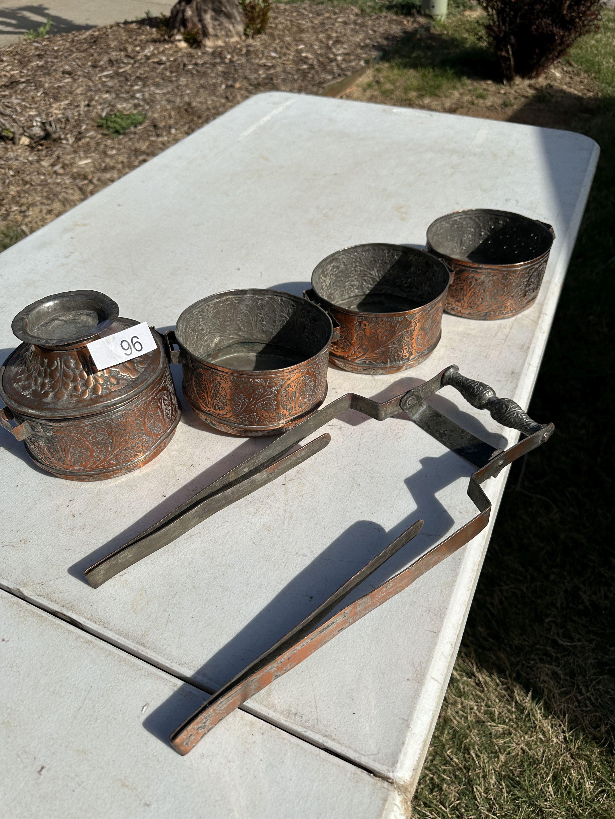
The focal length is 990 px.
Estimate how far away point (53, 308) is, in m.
0.900
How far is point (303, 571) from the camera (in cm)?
88.2
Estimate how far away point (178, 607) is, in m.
0.856
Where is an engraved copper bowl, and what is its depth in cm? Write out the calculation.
Pixel: (252, 359)
Opposite edges: (170, 354), (326, 364)
Apparent size = sqrt((326 - 170)**2 + (364 - 354)**2) = 156 px
Actual size ~ 16.0 cm
Distance = focal length * actual size / apparent size = 990 * 16.0 / 156 = 101.5 cm
